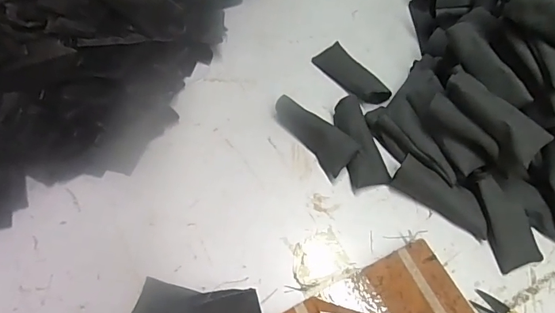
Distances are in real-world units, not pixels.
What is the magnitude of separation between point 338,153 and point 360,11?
25.1 centimetres

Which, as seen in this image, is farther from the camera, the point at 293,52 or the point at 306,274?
the point at 293,52

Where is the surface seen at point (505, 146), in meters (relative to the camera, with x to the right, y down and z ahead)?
(0.212, -0.010, 0.386)

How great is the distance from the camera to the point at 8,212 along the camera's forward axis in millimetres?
449

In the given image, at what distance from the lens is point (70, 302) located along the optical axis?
40.4cm

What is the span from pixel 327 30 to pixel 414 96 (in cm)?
18.1

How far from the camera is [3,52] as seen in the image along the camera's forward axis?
481 millimetres

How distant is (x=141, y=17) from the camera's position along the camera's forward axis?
0.515 meters

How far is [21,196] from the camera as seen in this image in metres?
0.457

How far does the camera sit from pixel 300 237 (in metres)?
0.422

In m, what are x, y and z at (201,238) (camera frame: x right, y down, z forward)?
(-0.073, 0.080, 0.430)

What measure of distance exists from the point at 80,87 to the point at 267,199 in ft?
0.761

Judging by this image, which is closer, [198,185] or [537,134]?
[537,134]

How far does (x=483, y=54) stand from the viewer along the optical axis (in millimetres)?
408

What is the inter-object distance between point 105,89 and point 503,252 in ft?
1.444

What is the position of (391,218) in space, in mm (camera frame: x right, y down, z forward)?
(116, 62, 430)

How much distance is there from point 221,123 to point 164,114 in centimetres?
6.3

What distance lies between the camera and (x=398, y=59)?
54.1 centimetres

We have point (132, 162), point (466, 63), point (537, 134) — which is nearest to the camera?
point (537, 134)

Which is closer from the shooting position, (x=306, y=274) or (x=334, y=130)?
(x=306, y=274)

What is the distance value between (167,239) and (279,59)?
10.31 inches

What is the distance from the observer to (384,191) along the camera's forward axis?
1.455ft

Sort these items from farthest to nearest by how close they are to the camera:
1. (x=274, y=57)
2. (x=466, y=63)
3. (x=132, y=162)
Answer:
(x=274, y=57) > (x=132, y=162) > (x=466, y=63)
